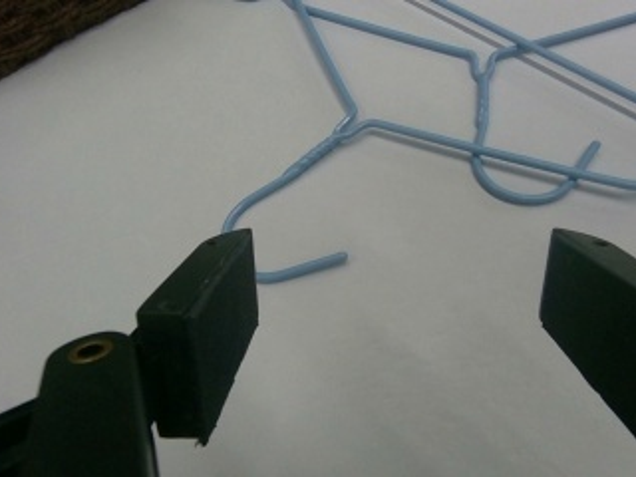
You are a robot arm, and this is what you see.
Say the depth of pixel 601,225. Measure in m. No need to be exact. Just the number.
0.18

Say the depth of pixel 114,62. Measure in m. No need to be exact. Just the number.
0.29

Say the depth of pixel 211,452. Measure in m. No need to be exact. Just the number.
0.16

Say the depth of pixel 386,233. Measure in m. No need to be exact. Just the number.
0.19

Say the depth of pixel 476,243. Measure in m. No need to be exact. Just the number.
0.18

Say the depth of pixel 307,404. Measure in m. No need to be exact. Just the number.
0.16

